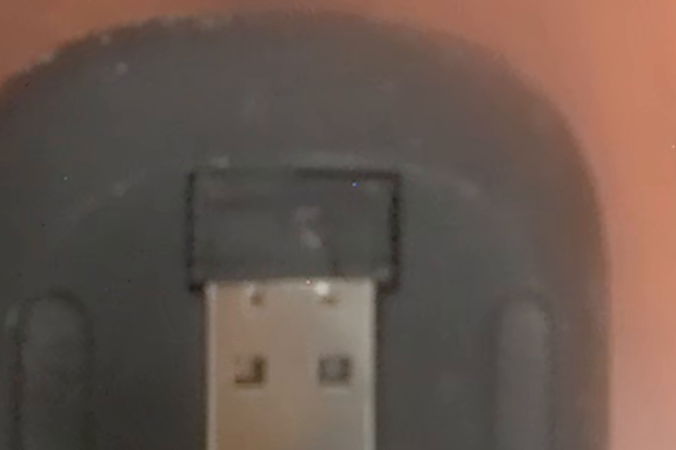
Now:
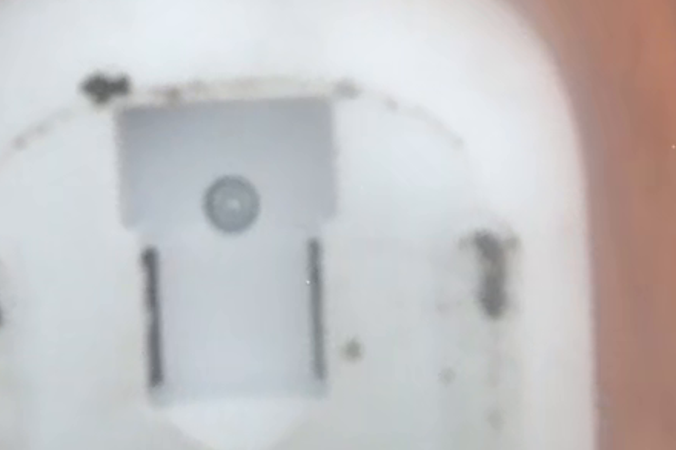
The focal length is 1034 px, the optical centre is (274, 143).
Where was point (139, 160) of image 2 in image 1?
moved
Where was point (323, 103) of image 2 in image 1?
moved
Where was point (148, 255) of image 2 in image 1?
moved
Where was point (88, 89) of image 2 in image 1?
moved
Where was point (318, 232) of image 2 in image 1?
moved
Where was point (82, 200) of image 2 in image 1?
moved
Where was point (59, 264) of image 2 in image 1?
moved
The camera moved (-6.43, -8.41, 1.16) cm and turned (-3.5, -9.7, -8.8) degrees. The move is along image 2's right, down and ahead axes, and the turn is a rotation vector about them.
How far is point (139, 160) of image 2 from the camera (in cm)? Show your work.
Same point in image 1: it moved, so can't triangulate
Estimated depth ~ 6.9 cm
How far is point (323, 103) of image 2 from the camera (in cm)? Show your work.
Same point in image 1: it moved, so can't triangulate
Estimated depth ~ 7.0 cm
